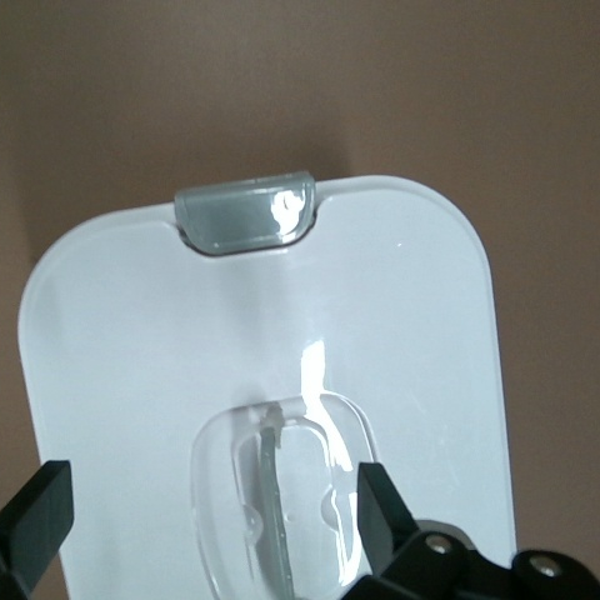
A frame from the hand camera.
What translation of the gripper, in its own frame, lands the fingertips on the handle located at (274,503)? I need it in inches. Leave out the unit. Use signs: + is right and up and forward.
(1.0, -1.7, 3.0)
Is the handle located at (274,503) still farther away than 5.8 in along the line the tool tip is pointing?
no
